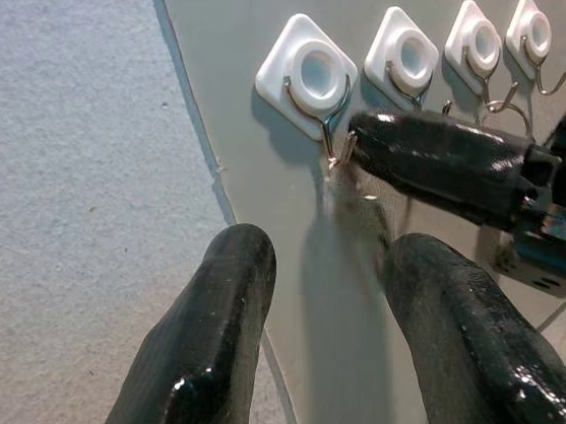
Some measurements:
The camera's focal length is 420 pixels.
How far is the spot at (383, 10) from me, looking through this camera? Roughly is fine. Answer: 19 centimeters
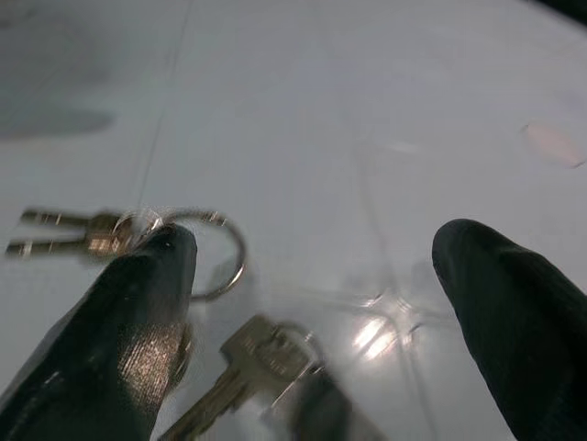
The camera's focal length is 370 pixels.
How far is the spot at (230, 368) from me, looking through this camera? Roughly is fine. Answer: 12 centimeters
